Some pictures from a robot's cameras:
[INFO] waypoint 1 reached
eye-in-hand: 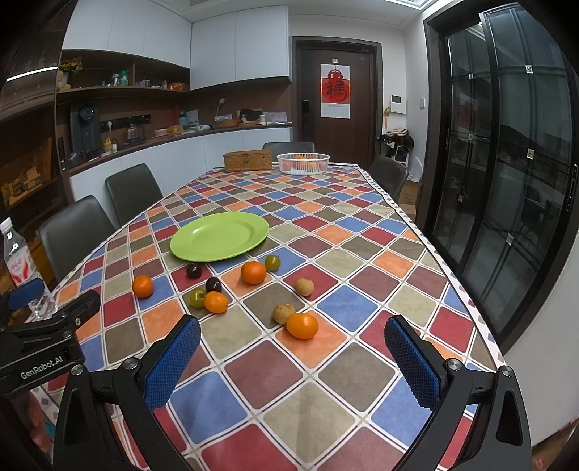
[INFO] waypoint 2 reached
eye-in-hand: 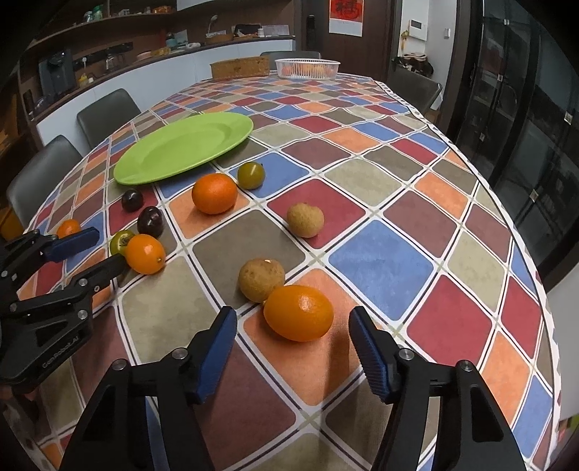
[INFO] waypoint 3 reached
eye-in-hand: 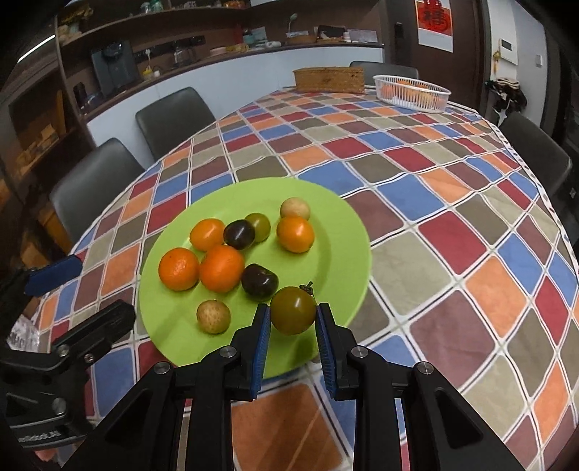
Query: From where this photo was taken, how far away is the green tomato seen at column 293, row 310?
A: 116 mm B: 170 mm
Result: A: 116 mm
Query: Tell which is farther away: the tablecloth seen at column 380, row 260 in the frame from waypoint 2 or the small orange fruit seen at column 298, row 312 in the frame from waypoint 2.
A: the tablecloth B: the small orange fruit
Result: A: the tablecloth
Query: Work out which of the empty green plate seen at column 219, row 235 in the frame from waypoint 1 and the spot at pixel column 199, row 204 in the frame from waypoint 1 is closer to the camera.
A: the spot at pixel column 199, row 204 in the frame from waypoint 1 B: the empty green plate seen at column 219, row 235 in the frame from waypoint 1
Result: B: the empty green plate seen at column 219, row 235 in the frame from waypoint 1
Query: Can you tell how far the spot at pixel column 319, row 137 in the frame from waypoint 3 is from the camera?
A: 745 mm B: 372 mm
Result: B: 372 mm
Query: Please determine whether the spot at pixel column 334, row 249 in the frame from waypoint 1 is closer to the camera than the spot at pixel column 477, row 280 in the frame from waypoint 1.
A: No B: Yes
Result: B: Yes
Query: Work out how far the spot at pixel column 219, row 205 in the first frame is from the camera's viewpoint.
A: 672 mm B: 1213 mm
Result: A: 672 mm
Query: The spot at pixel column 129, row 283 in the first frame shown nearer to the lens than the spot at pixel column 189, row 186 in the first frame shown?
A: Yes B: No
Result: A: Yes
